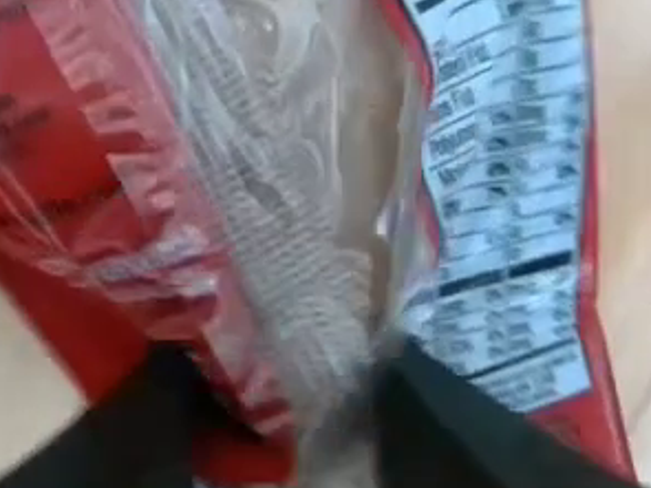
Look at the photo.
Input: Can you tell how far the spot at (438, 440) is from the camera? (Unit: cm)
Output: 7.7cm
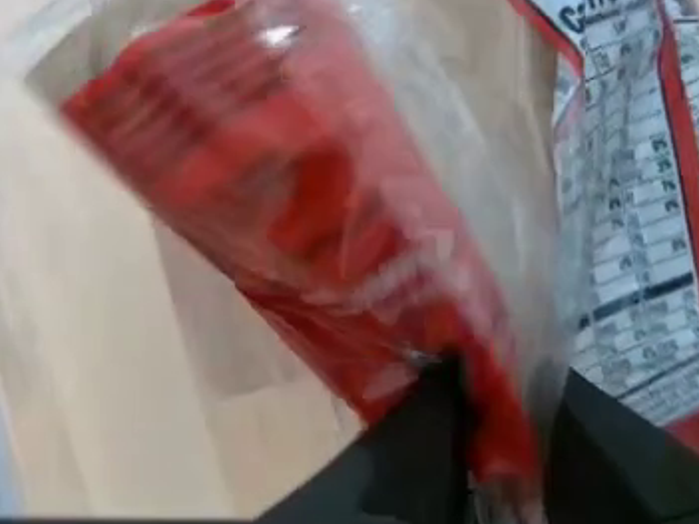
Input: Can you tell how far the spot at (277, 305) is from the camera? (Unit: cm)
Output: 9.5cm
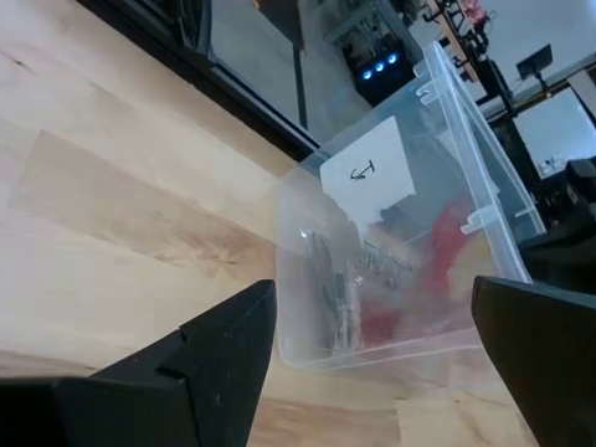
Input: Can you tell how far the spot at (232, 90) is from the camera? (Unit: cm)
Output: 30.3cm
